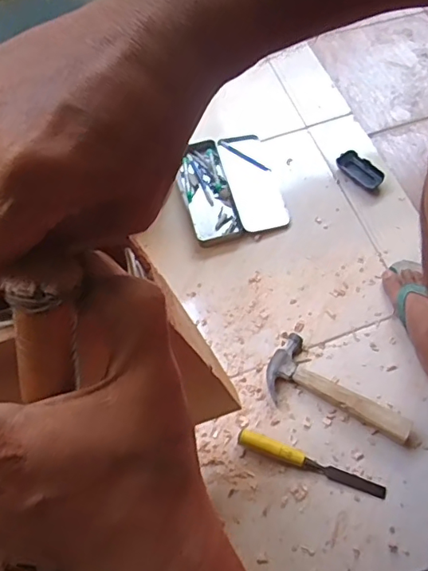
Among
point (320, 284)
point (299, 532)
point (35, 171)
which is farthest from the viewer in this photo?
point (320, 284)

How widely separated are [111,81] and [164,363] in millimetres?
112

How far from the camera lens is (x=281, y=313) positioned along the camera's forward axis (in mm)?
955

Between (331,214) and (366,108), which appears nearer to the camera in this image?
(331,214)

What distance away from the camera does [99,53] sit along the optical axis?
19.2cm

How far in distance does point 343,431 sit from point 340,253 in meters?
0.336

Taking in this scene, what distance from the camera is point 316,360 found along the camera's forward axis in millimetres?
908

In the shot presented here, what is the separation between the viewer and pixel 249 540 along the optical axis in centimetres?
79.5

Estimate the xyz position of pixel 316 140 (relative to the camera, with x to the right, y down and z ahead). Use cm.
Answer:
(23.3, -33.0, 114.0)

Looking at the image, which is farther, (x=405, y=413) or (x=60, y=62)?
(x=405, y=413)

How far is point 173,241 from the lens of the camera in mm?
1056

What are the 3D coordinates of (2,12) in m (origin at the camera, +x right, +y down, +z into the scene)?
(-0.353, -0.463, 0.895)

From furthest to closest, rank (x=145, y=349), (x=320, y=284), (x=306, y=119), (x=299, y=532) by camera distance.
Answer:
(x=306, y=119)
(x=320, y=284)
(x=299, y=532)
(x=145, y=349)

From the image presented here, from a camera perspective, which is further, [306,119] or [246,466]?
[306,119]

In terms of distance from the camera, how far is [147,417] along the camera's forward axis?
8.70 inches

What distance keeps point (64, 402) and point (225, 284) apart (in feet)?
2.540

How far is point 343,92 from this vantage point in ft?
3.935

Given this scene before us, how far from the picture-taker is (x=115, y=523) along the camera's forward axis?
8.62 inches

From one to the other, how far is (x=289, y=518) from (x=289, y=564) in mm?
58

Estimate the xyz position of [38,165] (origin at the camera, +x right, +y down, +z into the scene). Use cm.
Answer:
(-5.7, -4.0, 17.7)

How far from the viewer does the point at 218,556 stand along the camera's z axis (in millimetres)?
232

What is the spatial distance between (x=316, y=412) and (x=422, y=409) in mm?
177

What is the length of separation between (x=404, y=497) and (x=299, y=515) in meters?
0.163
